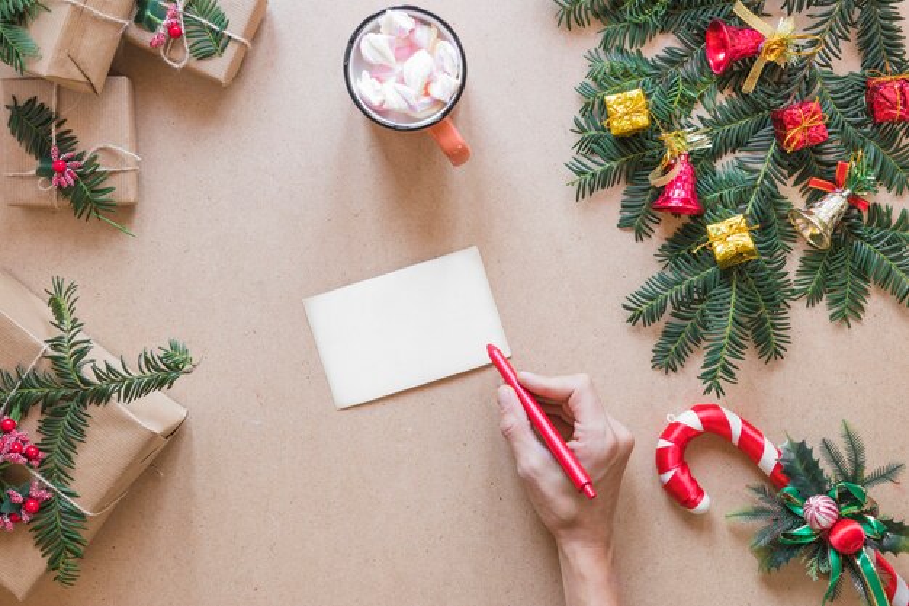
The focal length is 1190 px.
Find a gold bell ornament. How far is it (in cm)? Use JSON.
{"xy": [834, 201], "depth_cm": 87.6}
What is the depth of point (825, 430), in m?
0.917
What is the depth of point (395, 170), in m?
0.914
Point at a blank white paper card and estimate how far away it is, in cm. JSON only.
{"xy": [405, 327], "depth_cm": 90.9}
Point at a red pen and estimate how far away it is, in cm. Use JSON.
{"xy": [543, 425], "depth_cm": 86.1}
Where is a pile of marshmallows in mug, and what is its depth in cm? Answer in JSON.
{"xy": [408, 67], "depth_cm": 84.7}
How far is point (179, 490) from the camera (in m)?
0.908
